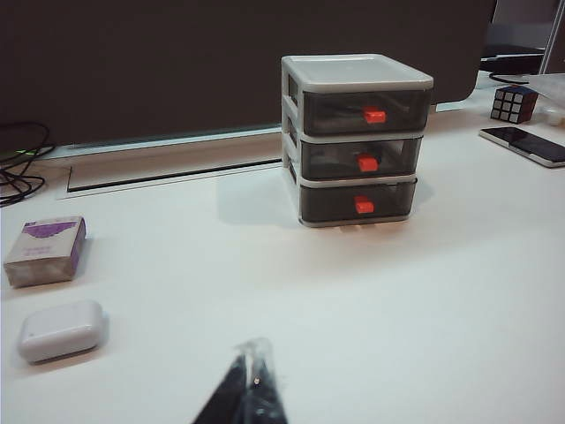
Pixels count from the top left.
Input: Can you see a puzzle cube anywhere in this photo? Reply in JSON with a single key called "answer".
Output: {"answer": "yes"}
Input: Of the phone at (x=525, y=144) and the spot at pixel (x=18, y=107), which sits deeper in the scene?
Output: the phone at (x=525, y=144)
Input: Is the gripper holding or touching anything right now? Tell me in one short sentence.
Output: The gripper doesn't appear to be holding or touching anything.
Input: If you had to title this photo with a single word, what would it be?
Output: Desktop
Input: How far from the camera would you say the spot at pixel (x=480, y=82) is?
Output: 113.9 centimeters
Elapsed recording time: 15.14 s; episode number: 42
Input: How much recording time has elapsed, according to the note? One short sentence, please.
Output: The elapsed recording time is 15.14 s.
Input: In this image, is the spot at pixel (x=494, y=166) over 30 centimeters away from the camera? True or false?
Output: true
